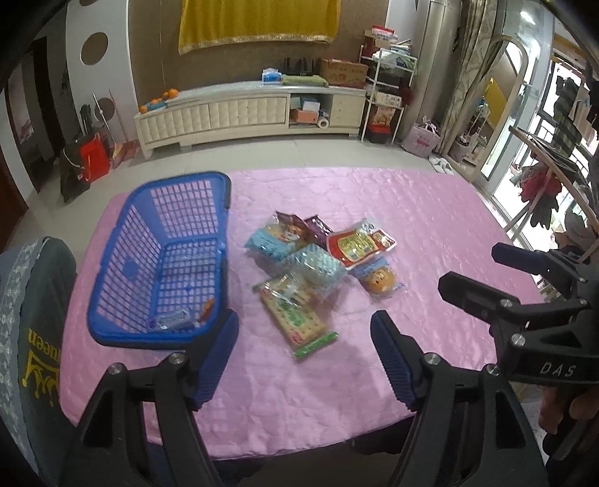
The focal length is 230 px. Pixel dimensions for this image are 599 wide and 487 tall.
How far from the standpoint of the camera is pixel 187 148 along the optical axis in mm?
1443

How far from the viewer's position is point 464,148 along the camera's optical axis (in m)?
1.72

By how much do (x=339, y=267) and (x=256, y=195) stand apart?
270mm

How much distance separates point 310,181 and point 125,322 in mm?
486

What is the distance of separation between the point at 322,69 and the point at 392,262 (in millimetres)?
1695

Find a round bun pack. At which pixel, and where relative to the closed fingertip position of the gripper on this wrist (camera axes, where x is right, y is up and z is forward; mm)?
(380, 283), offset (122, -16, 217)

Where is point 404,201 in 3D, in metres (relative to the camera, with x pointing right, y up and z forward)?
(0.253, 0.125, 0.530)

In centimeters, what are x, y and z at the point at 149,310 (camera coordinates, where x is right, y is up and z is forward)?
(-24.9, -9.6, 30.2)

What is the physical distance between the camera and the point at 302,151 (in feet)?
4.87

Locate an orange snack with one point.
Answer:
(207, 309)

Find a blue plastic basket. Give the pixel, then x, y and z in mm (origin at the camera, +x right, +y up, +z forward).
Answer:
(161, 262), at (-261, -21, 366)

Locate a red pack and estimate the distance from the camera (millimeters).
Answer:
[359,244], 419 millimeters

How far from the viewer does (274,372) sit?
0.28 meters

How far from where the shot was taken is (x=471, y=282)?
98 mm

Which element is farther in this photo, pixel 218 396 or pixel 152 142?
pixel 152 142

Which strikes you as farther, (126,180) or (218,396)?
(126,180)

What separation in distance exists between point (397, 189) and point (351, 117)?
134.5cm

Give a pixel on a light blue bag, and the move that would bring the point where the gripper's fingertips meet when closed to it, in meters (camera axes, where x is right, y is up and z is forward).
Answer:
(273, 240), offset (-0.048, 0.053, 0.243)

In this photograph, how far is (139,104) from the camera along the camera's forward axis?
4.152 feet

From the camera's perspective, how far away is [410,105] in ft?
4.76

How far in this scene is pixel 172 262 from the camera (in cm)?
36.9

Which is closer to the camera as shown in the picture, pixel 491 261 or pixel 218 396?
pixel 218 396

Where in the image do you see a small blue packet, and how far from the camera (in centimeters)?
(170, 320), 28.5 centimeters
